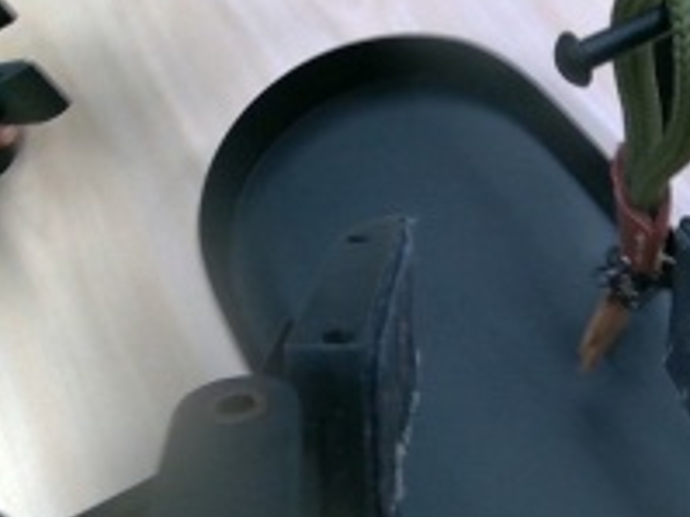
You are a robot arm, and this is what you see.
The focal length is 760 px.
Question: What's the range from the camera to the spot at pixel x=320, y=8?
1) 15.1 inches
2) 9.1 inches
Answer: 1

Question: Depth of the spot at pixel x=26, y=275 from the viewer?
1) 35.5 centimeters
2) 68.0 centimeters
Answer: 1

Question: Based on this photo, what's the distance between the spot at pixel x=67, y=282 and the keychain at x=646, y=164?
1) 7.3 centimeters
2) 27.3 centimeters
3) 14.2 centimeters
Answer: 2

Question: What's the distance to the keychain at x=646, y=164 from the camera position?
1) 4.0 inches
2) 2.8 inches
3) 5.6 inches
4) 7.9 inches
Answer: 3

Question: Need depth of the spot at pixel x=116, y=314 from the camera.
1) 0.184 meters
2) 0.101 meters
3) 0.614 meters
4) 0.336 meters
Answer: 4

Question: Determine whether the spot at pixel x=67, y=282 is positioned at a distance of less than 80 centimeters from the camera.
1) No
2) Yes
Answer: 2

